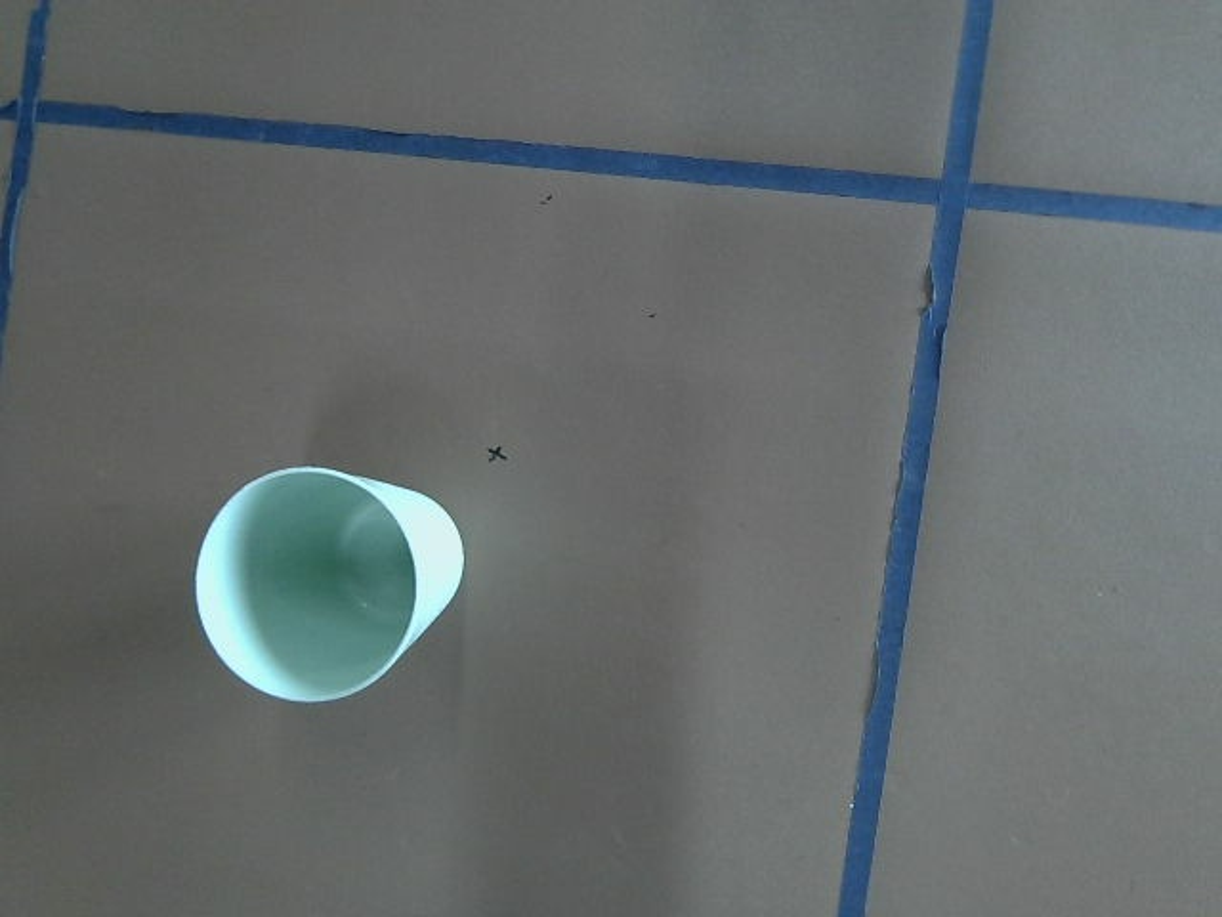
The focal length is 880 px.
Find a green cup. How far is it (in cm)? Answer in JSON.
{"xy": [329, 568], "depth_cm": 36.2}
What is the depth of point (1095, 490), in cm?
33.4
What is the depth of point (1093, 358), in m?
0.334
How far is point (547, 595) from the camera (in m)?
0.361
